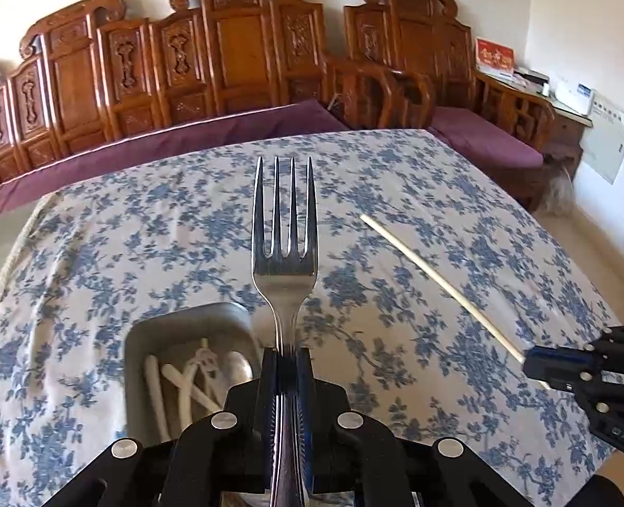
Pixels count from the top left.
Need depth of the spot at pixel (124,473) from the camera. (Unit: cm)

5.0 cm.

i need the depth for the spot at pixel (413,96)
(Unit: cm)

93.8 cm.

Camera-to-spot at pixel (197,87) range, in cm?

111.5 cm.

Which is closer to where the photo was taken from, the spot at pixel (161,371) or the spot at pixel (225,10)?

The spot at pixel (161,371).

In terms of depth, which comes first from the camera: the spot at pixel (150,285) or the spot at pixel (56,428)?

The spot at pixel (56,428).

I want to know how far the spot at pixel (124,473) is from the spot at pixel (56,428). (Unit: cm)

30.7 cm.

